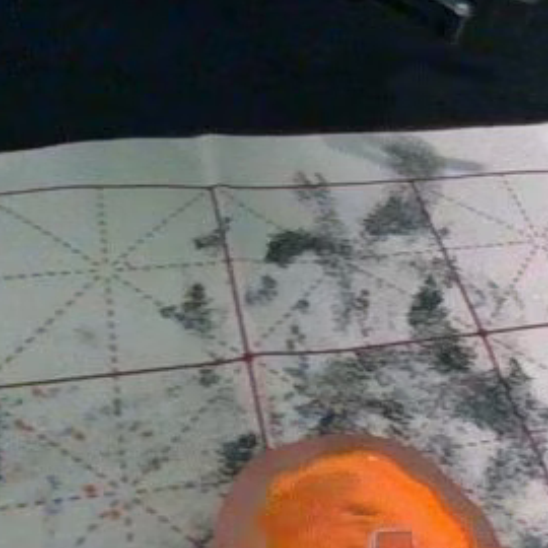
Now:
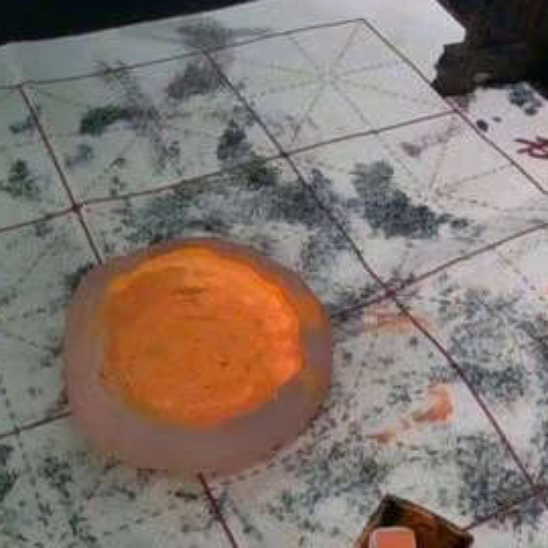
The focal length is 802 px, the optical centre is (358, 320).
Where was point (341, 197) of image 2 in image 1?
[540, 404]
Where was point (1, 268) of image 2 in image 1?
[156, 419]
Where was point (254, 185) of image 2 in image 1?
[444, 367]
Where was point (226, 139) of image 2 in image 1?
[420, 299]
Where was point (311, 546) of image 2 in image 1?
out of view
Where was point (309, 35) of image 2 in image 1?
[525, 181]
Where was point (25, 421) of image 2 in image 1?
out of view
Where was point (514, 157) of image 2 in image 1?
out of view
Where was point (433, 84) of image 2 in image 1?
out of view
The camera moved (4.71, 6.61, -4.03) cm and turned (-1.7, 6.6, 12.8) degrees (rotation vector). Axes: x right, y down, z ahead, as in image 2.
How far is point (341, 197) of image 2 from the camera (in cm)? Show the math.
Same point in image 1: (540, 404)
Lens distortion: small
With the camera's turn undone = (540, 404) rotated by (1.7, -6.6, -12.8) degrees = (456, 347)
Shift in y = 347 - 197 = 150 px
Pixels from centre = 347 - 320 = 27 px
Depth = (focal length × move down - pixels from centre × move ahead) / shift = (802 × 6.61 - 27 × (-4.03)) / 150 = (5301.22 - (-108.81)) / 150 = 5410.03 / 150 = 36.1 cm
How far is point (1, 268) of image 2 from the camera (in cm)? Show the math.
Same point in image 1: (156, 419)
Lens distortion: small
With the camera's turn undone = (156, 419) rotated by (1.7, -6.6, -12.8) degrees = (82, 452)
Shift in y = 452 - 268 = 184 px
Pixels from centre = 452 - 320 = 132 px
Depth = (focal length × move down - pixels from centre × move ahead) / shift = (802 × 6.61 - 132 × (-4.03)) / 184 = (5301.22 - (-531.96)) / 184 = 5833.18 / 184 = 31.7 cm
